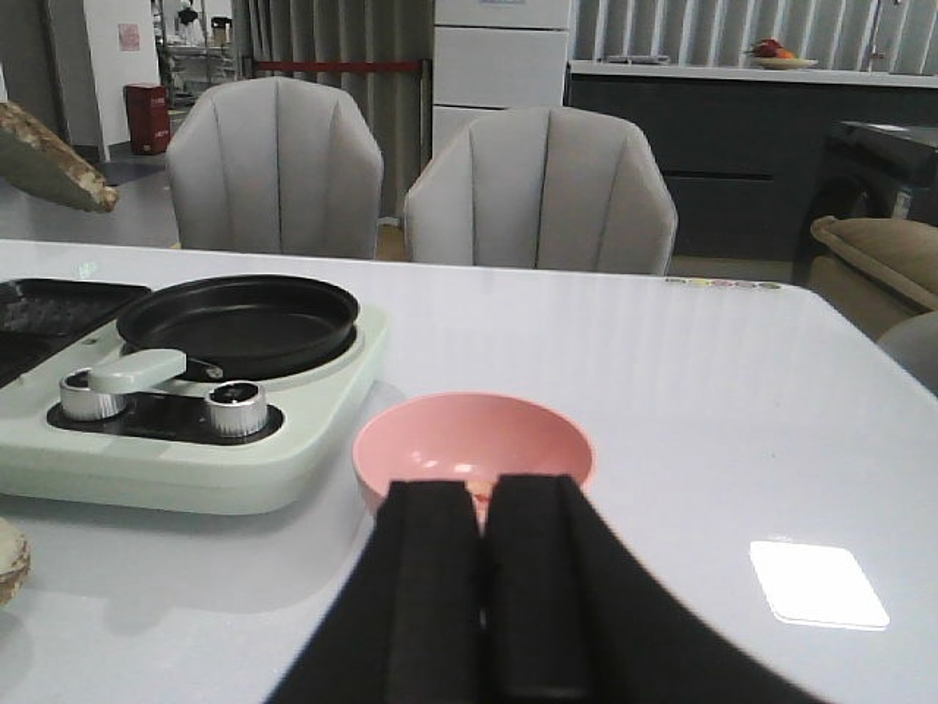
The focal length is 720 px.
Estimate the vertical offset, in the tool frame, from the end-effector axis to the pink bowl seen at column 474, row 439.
It's 143 mm down.

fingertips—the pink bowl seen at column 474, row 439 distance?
325 mm, roughly.

